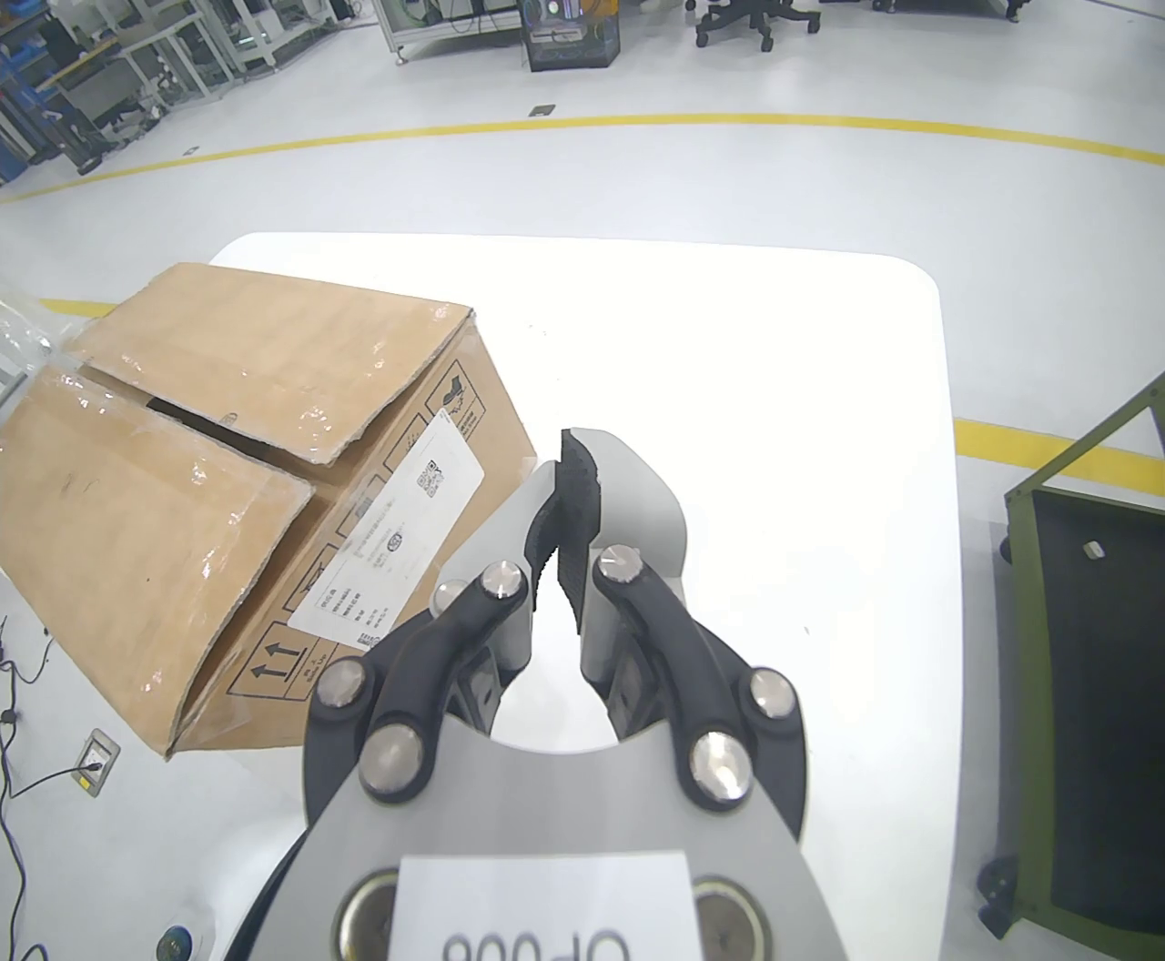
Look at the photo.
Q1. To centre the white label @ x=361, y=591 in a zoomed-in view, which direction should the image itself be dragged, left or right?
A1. right

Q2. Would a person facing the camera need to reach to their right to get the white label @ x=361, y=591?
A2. yes

